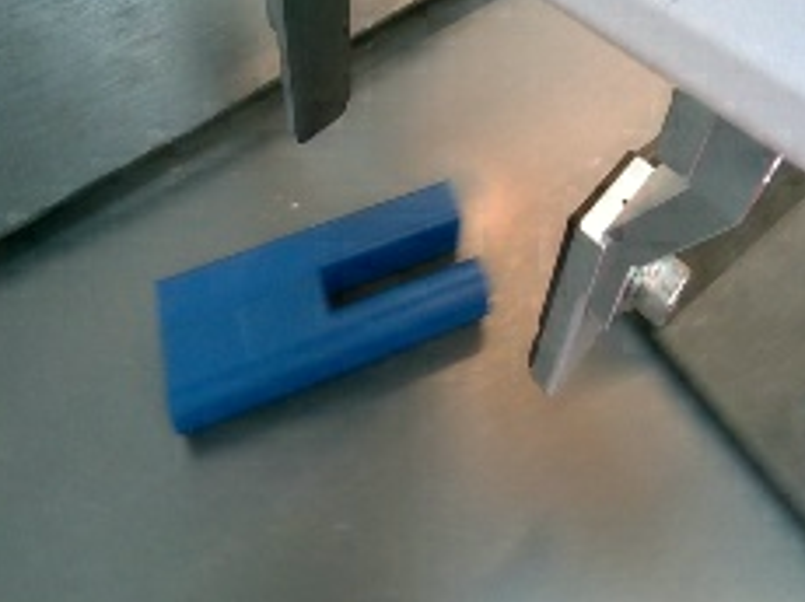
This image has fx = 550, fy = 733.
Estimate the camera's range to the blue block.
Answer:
around 6.5 inches
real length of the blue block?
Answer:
around 3.8 inches
